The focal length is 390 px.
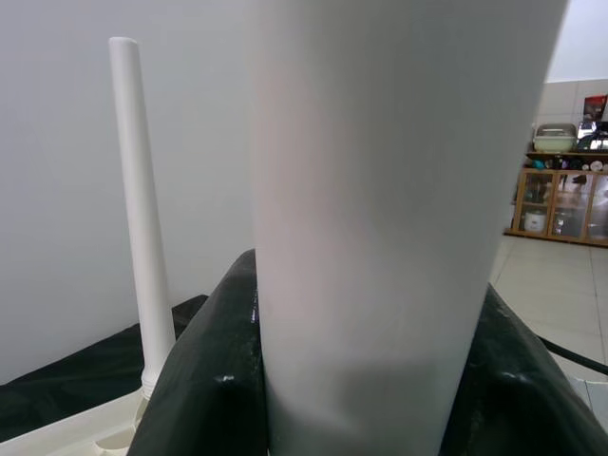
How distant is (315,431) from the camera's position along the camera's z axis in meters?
0.060

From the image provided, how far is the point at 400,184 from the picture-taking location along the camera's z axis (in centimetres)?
5.4

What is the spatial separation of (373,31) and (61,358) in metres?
0.723

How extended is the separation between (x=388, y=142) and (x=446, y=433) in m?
0.047

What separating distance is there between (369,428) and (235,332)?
25 mm

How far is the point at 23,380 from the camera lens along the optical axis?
21.96 inches

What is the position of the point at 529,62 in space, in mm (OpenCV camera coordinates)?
(28, -21, 49)

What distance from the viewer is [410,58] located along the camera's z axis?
0.047 m

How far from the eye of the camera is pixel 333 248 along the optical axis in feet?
0.182

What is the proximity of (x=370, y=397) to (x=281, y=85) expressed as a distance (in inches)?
1.82

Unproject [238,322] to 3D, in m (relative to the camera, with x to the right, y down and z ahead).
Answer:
(-0.011, 0.015, 0.062)

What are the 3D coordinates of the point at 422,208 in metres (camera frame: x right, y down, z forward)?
(0.016, -0.003, 0.055)

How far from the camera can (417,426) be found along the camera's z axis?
0.194 feet

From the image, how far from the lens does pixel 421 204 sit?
55mm

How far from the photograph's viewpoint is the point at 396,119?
1.98 inches

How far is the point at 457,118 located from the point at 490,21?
0.45 inches

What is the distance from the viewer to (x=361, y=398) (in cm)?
5.6

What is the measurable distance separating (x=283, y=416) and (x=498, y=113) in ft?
0.177
